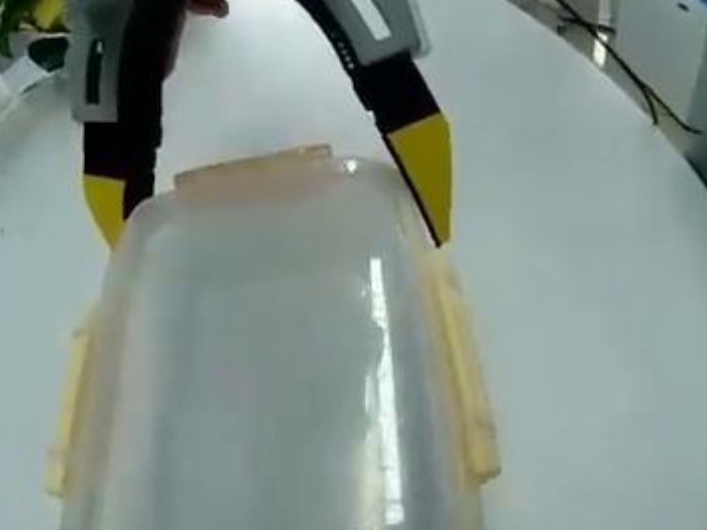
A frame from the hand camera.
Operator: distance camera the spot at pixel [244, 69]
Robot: 39.8 centimeters
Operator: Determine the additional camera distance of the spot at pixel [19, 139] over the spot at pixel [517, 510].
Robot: 28.6 centimeters
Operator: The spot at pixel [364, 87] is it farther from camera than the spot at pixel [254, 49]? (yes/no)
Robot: no
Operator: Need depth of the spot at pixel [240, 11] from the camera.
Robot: 57.7 centimeters
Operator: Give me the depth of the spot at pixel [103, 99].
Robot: 13.0 centimeters
